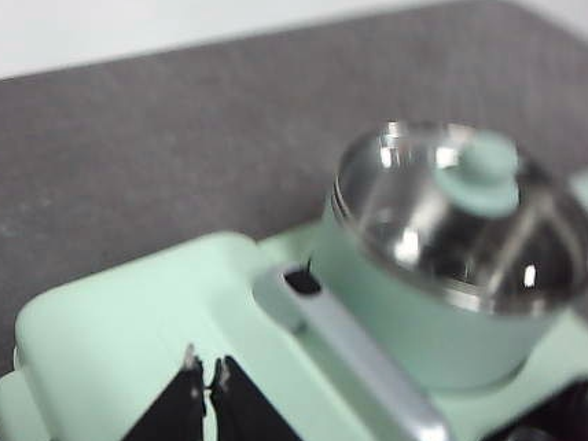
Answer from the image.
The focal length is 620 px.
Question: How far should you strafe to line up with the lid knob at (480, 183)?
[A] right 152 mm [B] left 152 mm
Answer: [A]

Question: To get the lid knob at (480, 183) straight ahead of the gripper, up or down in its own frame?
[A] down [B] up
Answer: [A]

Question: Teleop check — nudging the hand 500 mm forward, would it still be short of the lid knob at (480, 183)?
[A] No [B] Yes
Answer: [A]

